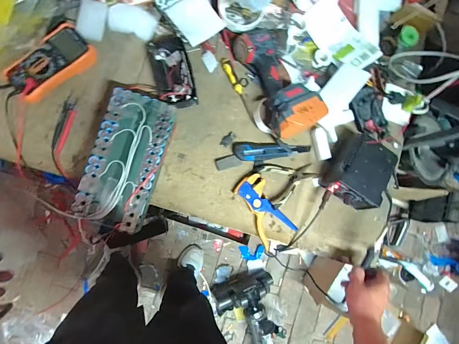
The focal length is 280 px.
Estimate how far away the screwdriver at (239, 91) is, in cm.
67.9
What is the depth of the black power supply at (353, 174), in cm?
66.1
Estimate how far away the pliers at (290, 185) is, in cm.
66.9
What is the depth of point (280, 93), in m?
0.607
